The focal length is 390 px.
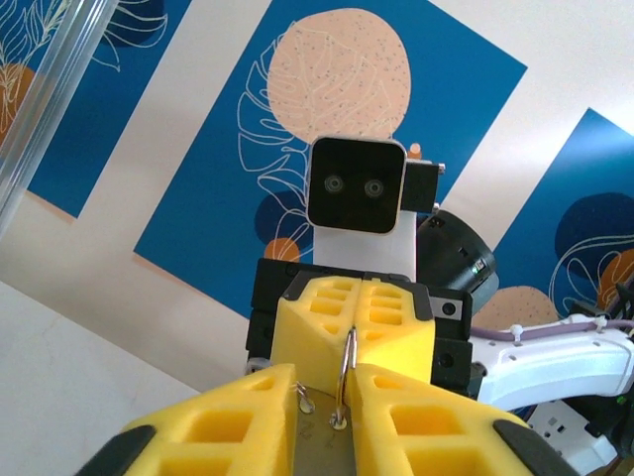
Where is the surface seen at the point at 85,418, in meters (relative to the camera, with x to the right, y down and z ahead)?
(-0.288, 0.225, 0.479)

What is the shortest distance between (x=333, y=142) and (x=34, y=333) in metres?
0.600

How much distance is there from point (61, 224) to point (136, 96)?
0.846 ft

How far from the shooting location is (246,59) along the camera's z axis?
639 mm

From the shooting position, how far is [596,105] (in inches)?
25.47

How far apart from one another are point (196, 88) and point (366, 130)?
29.1cm

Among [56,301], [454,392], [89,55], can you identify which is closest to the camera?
[454,392]

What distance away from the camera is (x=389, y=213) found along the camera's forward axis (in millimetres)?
174

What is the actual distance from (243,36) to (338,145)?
565mm

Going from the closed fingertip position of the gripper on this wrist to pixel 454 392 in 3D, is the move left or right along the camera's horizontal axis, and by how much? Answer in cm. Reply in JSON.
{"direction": "right", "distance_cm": 5.7}

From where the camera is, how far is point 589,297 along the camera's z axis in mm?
688

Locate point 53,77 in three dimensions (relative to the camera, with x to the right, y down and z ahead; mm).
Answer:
(-423, -256, 618)

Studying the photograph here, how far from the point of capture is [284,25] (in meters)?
0.632

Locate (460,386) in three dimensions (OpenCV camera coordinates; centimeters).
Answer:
(6.1, 6.4, 16.6)

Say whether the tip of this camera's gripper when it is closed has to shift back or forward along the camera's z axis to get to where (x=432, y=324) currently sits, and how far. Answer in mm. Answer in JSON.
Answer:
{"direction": "forward", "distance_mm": 26}

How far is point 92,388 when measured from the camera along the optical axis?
529 mm

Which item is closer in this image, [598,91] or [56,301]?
[598,91]

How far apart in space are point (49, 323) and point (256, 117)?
0.458 metres

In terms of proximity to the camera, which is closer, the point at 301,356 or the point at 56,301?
the point at 301,356

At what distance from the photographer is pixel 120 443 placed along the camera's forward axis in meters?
0.060

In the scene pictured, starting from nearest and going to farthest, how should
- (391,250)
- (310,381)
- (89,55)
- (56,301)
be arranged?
(310,381), (391,250), (89,55), (56,301)

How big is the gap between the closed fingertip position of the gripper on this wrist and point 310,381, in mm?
11

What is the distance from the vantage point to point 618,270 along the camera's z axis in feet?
2.236

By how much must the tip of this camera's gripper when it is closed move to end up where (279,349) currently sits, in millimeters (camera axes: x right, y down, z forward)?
(-13, -1, 25)

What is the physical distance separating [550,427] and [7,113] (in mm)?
836

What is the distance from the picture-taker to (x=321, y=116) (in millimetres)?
651

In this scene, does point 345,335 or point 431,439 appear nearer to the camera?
point 431,439
